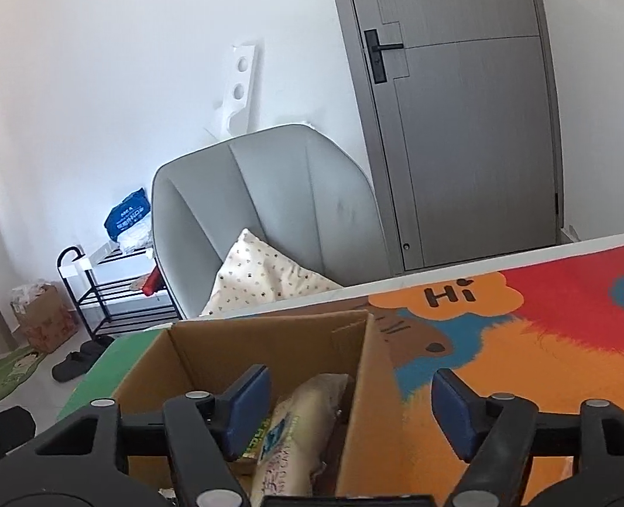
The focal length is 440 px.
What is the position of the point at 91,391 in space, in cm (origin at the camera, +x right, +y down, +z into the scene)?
(-24.9, 15.0, 42.7)

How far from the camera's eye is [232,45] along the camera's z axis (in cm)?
167.0

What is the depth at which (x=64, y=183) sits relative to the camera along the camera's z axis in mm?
1998

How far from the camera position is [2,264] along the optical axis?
2.216m

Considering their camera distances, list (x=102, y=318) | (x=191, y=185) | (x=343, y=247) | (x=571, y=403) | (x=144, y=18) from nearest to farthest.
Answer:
(x=571, y=403), (x=191, y=185), (x=343, y=247), (x=144, y=18), (x=102, y=318)

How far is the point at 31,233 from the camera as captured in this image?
7.032 feet

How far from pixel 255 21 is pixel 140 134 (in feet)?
2.378

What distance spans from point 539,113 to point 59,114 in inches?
88.78

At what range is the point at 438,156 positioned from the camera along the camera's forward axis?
1774 mm

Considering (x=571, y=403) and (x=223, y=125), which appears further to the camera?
(x=223, y=125)

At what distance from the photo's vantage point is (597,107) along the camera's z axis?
125.0cm

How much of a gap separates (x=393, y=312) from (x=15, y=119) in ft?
7.716

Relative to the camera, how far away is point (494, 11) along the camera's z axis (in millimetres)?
1490

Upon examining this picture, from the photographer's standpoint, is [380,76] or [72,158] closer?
[380,76]

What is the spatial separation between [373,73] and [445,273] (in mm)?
1401

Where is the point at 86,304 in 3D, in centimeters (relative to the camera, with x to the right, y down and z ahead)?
(-124.1, 26.3, 215.9)

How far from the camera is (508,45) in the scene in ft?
5.056
